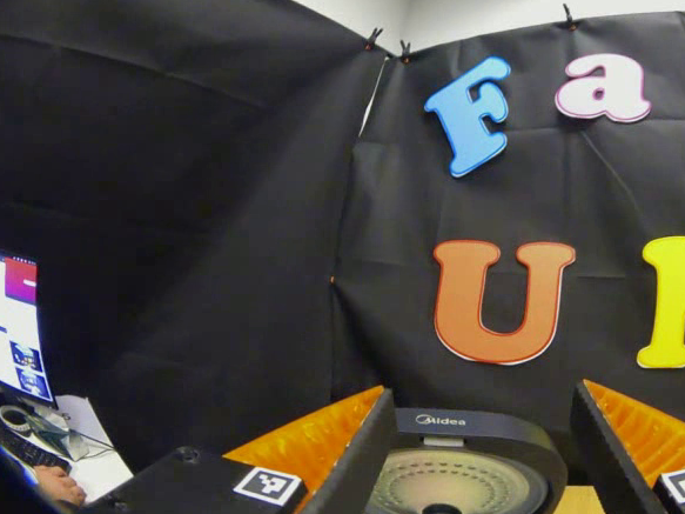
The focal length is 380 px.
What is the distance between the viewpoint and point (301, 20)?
34.39 inches

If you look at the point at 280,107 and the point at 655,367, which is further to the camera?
the point at 280,107

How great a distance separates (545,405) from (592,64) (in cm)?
89.3

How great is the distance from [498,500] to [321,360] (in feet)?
2.280

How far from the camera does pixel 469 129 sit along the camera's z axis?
0.835m

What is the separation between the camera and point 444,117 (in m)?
0.888

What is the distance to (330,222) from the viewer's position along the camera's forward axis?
96.3 cm

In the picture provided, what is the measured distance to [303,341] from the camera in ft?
2.979

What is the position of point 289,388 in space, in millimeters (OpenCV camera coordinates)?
(-155, 360, 878)

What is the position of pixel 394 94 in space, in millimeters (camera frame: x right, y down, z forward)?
(121, -538, 1005)

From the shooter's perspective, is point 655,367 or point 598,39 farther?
point 598,39

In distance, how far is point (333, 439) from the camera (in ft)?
0.378

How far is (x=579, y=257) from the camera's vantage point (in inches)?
24.33

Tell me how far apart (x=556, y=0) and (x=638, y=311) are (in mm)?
1287

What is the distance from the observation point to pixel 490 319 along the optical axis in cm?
72.0

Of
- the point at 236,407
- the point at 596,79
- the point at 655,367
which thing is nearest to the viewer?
the point at 655,367

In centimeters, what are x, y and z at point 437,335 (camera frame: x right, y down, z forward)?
(19.9, 19.7, 78.2)

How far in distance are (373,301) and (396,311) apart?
0.209 ft

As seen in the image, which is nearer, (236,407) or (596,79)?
(596,79)

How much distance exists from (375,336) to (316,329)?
15.7cm

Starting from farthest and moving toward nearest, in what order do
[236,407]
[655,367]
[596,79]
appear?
[236,407]
[596,79]
[655,367]

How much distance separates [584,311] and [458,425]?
51.2 cm

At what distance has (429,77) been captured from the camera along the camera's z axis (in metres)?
0.955
